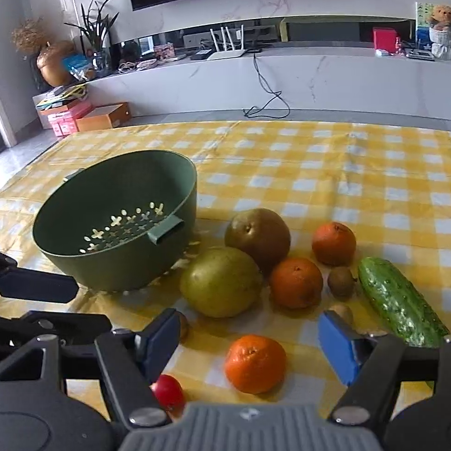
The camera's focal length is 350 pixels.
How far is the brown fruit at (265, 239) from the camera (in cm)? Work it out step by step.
Actual span: about 6.0 cm
Edge pixels: (234, 216), (286, 255)
Apparent span = sqrt((286 - 234)^2 + (255 - 216)^2) = 65 px
Distance from the camera = focal length * actual span / apparent span = 350 * 6.0 / 65 = 32.3 cm
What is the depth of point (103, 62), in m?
1.987
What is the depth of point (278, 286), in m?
0.297
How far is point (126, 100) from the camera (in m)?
2.013
